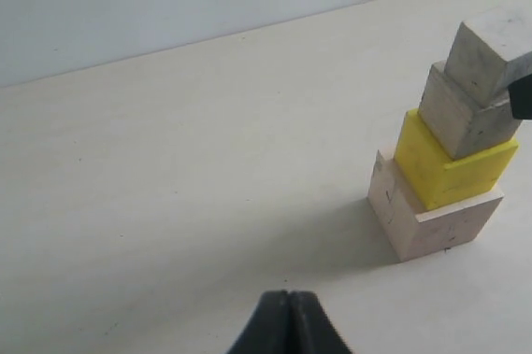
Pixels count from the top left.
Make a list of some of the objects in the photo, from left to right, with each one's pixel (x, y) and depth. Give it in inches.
light pink block: [413, 232], 15.2 in
yellow block: [438, 180], 13.4 in
gray block: [464, 128], 11.9 in

